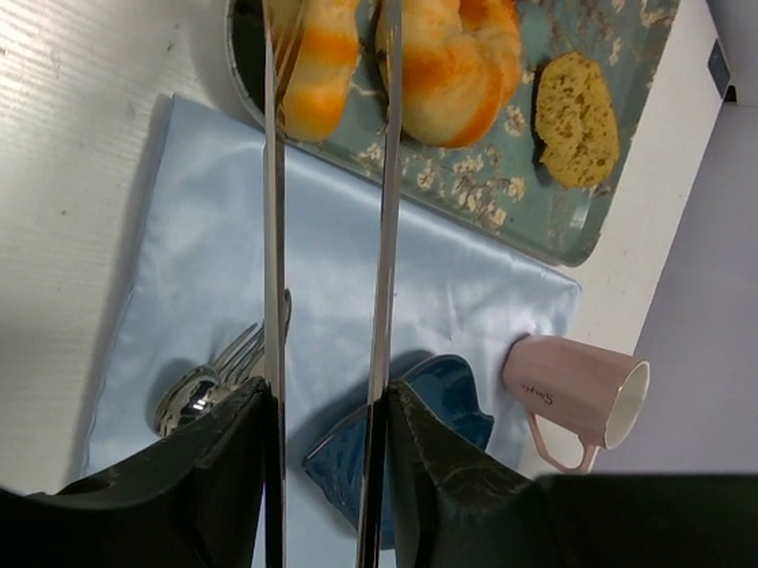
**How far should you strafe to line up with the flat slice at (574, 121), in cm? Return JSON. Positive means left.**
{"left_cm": -18.4}

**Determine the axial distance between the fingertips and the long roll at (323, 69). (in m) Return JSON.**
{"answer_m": 0.156}

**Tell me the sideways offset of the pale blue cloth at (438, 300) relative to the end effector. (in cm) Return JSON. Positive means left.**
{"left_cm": -7.5}

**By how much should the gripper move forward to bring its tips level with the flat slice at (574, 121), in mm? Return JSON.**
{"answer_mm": 314}

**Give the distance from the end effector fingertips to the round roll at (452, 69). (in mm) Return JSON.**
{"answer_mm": 218}

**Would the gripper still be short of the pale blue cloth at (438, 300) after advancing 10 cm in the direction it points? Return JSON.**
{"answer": true}

